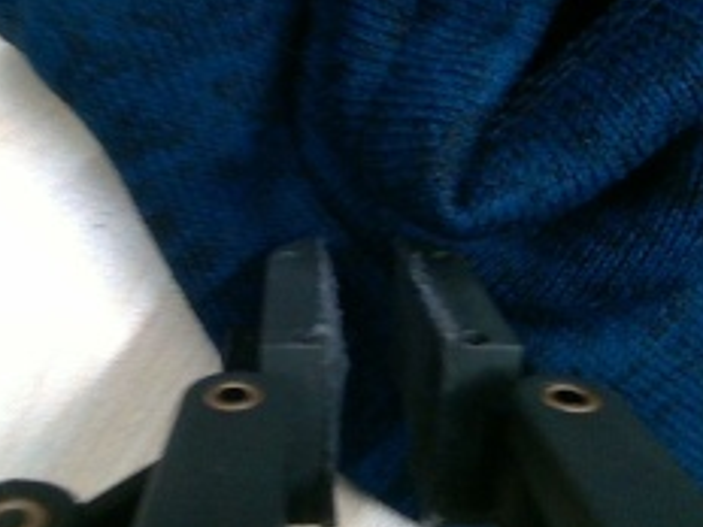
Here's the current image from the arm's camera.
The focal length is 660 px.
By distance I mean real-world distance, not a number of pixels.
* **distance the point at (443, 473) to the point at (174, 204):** 0.051 meters.
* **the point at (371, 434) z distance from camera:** 0.095 meters.
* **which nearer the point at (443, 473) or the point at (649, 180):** The point at (443, 473).
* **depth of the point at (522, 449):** 0.068 meters.
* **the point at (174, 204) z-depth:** 0.092 meters.
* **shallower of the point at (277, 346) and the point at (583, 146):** The point at (277, 346).
